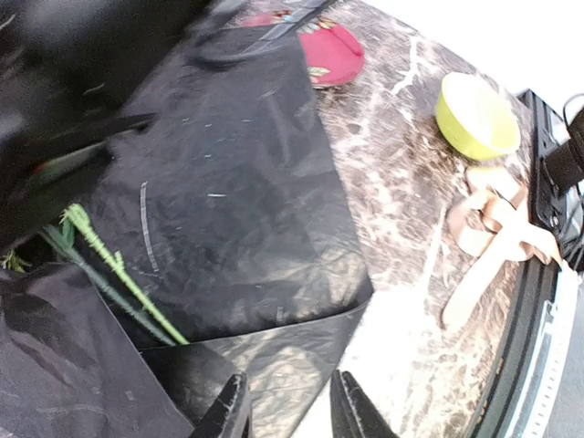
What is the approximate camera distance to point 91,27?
0.146ft

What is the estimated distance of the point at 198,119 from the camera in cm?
28.7

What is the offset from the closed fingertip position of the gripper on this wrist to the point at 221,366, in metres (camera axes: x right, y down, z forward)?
(-0.047, 0.050, 0.111)

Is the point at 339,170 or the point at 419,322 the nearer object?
the point at 419,322

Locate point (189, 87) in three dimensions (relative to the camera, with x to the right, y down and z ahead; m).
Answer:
(-0.100, -0.141, 0.301)

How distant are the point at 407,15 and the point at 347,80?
272 millimetres

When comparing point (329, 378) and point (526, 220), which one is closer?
point (329, 378)

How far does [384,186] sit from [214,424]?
26.7 centimetres

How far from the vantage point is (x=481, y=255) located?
10.90 inches

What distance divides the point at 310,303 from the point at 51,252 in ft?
0.74

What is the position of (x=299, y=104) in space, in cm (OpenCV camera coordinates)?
(1.5, -11.3, 29.1)

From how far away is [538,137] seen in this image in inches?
14.57

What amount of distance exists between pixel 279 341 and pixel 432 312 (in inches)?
5.51

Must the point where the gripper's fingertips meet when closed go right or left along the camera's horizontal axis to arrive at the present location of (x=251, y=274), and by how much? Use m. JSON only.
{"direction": "left", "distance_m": 0.028}

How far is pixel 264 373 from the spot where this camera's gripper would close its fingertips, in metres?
0.14

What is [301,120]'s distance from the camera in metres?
0.29

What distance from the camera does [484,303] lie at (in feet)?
0.85

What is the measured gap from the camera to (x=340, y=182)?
0.28 metres

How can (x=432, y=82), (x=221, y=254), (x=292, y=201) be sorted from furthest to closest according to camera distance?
(x=432, y=82), (x=292, y=201), (x=221, y=254)

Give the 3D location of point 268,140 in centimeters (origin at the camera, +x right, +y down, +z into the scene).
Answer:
(-1.4, -7.4, 28.5)

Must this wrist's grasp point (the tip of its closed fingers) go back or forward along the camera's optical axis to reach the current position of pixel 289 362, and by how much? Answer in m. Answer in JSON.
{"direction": "forward", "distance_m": 0.123}

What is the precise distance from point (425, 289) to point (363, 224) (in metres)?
0.08

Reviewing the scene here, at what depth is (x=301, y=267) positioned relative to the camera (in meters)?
0.25

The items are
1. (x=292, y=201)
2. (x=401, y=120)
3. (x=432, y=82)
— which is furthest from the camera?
(x=432, y=82)

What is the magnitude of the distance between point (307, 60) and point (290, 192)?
0.18 meters

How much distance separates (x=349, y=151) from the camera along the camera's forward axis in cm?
30.0
